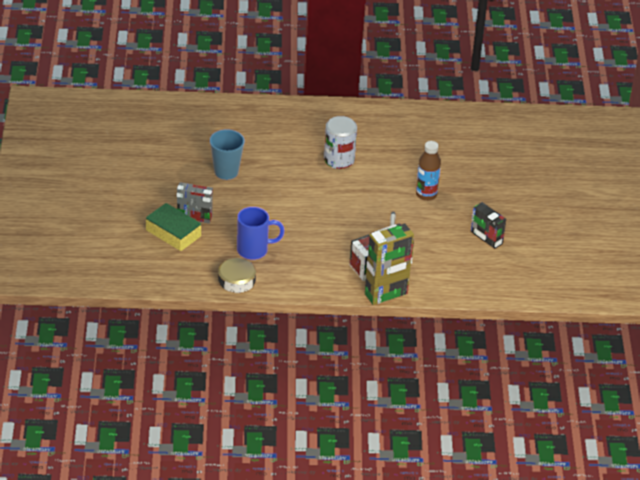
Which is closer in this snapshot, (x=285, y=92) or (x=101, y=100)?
(x=101, y=100)

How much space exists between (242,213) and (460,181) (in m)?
0.580

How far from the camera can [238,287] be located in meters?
4.851

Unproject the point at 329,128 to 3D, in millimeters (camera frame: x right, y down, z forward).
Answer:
(23, -264, 5141)

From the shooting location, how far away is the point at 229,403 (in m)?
5.627

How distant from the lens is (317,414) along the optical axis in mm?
5613

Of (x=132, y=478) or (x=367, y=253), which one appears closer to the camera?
(x=367, y=253)

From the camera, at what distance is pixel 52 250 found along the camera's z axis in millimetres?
4941

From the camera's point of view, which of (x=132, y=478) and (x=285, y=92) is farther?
(x=285, y=92)

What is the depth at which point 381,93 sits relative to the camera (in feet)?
21.728

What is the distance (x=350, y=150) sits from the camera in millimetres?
5169

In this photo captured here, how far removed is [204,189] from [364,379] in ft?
3.133

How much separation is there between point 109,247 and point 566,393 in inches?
55.64

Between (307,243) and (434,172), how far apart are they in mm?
349

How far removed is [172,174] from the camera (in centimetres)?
515.9

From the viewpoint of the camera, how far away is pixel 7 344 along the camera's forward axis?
574.8 centimetres

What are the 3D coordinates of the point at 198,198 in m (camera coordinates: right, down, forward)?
(-0.280, -0.095, 4.989)
